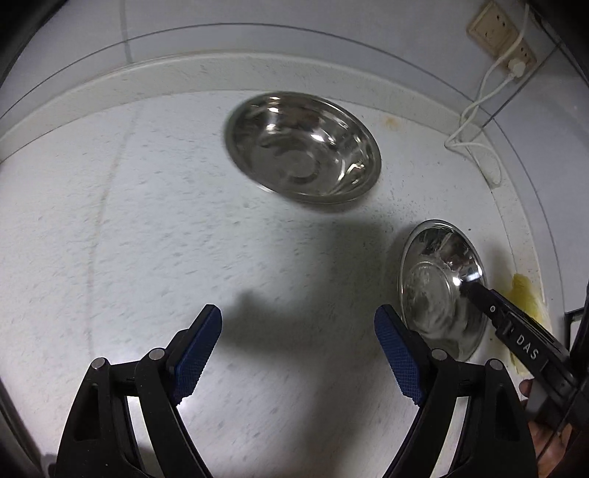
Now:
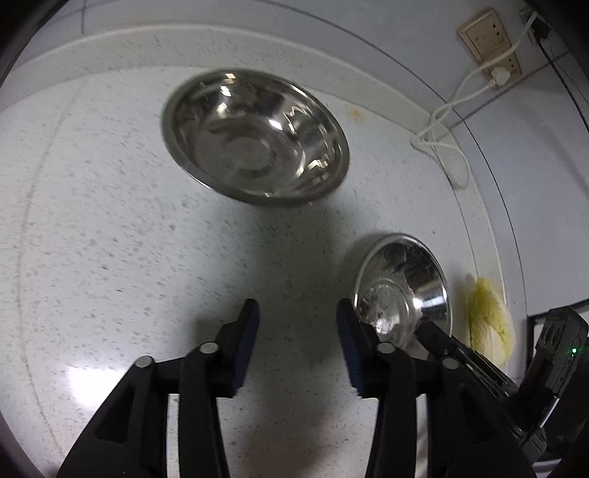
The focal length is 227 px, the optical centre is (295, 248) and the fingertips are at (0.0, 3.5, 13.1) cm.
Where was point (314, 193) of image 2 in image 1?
[353, 192]
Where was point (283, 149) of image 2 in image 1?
[326, 158]
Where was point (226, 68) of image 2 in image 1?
[271, 92]
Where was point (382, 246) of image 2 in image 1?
[419, 233]
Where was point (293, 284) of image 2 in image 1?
[338, 270]
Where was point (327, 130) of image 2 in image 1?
[361, 139]
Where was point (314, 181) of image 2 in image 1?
[354, 183]
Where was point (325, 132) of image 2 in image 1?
[359, 141]
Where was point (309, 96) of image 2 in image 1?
[342, 110]
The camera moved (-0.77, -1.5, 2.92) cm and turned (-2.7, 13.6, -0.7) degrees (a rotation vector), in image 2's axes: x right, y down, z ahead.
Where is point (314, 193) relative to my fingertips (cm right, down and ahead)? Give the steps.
Match in image 1: (353, 192)
Lens distortion: too large to triangulate
Depth ≈ 13.9 cm
Right of the camera = (x - centre x) · depth / focal length = (314 - 295) · 13.9 / 227 = 1.2 cm
Down from the camera = (y - centre y) · depth / focal length = (193 - 248) · 13.9 / 227 = -3.4 cm
From the fingertips = (right, down, depth) - fingertips = (1.2, -3.4, 13.9) - (0.0, 3.5, 13.1) = (1.2, -6.9, 0.8) cm
Between the fingers? no
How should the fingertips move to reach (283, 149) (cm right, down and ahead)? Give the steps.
Match in image 1: (326, 158)
Lens distortion: too large to triangulate
Depth ≈ 16.6 cm
Right of the camera ≈ -1.0 cm
Down from the camera ≈ -7.9 cm
From the fingertips = (right, down, depth) - fingertips = (-1.0, -7.9, 16.6) - (0.0, 3.5, 13.1) = (-1.0, -11.4, 3.5) cm
Between the fingers? no
